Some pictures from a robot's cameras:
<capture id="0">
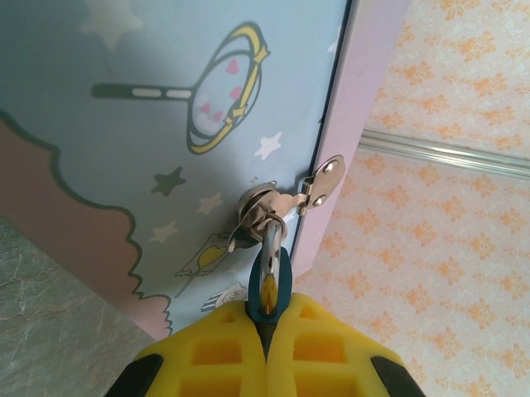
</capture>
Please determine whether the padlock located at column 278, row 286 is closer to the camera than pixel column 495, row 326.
Yes
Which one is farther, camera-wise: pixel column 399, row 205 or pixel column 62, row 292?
pixel column 399, row 205
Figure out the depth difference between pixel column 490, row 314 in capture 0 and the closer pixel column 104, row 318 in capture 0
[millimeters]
388
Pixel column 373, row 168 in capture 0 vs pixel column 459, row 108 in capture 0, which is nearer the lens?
pixel column 459, row 108 in capture 0
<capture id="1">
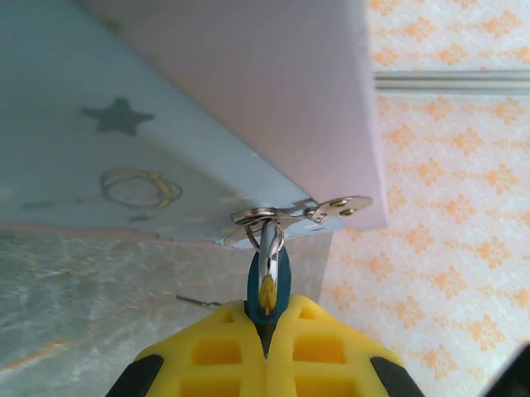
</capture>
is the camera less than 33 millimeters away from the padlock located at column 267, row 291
No
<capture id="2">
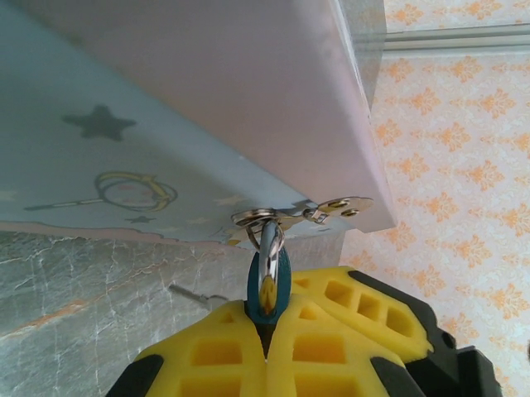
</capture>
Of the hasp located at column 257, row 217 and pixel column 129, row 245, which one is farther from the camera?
pixel column 129, row 245
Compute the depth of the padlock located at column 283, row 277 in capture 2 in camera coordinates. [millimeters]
87
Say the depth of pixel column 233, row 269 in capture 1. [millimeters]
271
